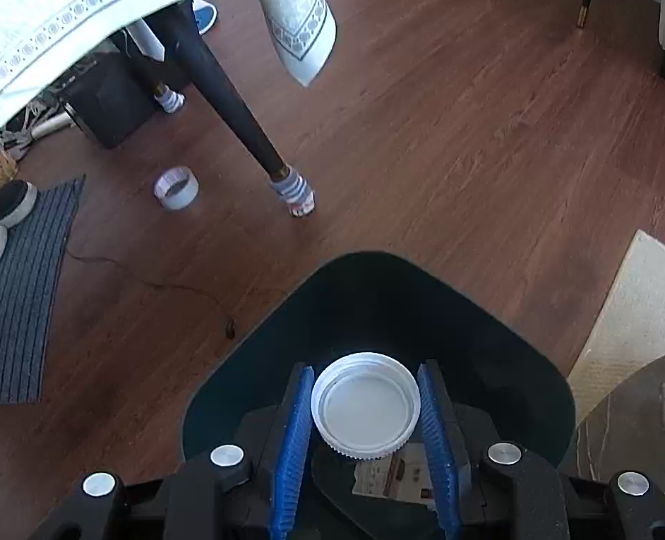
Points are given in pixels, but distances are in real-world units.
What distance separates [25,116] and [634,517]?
5.631 ft

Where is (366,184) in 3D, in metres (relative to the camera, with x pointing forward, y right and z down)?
(0.739, 0.057, -0.148)

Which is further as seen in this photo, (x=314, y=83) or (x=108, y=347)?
(x=314, y=83)

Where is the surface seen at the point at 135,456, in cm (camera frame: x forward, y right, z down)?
(57.3, -30.5, 28.4)

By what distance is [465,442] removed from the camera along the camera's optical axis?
0.085m

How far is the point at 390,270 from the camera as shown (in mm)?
328

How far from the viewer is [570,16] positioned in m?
0.928

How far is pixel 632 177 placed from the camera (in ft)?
2.073

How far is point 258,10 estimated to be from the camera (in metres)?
1.231

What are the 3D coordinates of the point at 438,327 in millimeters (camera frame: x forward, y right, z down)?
(352, 87, 49)

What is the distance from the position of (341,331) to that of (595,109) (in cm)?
73.9

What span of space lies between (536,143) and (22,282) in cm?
113.3

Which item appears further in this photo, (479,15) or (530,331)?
(479,15)

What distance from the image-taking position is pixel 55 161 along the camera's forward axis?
3.430ft

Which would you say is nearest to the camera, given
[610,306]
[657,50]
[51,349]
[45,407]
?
[610,306]

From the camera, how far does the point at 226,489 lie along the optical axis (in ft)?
0.240

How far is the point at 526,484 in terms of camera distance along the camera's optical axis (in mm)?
67

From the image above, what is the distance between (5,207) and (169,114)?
1.695 feet

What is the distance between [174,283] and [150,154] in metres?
0.386

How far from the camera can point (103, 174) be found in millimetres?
939

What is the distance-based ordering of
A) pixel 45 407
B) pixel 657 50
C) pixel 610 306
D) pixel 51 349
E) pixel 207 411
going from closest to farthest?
pixel 207 411 < pixel 610 306 < pixel 45 407 < pixel 51 349 < pixel 657 50

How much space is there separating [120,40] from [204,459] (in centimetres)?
103.4
